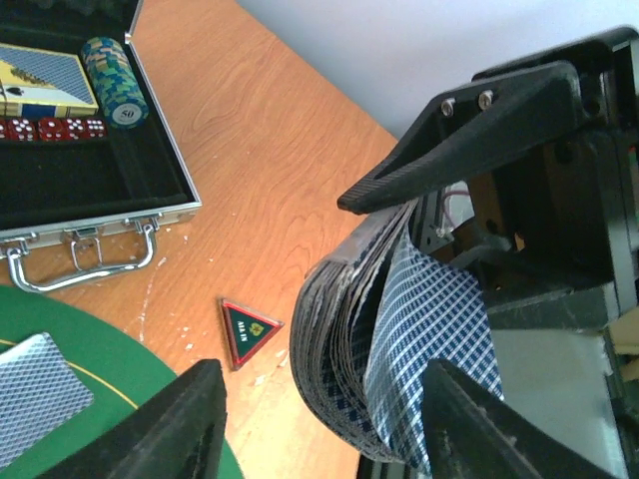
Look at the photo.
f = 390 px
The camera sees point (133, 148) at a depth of 15.0 inches.
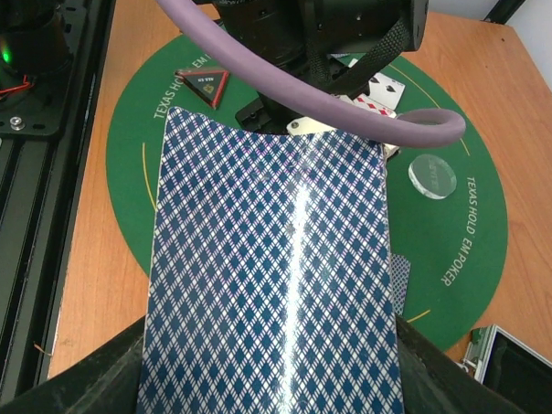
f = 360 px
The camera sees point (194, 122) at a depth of 3.5 inches.
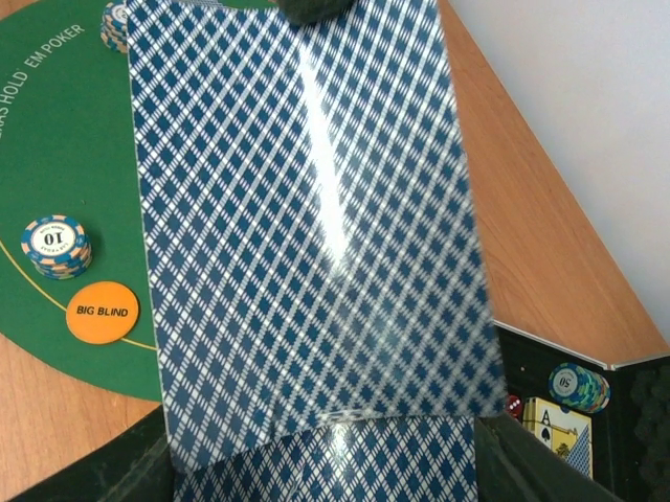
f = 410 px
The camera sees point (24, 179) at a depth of 13.1 inches.
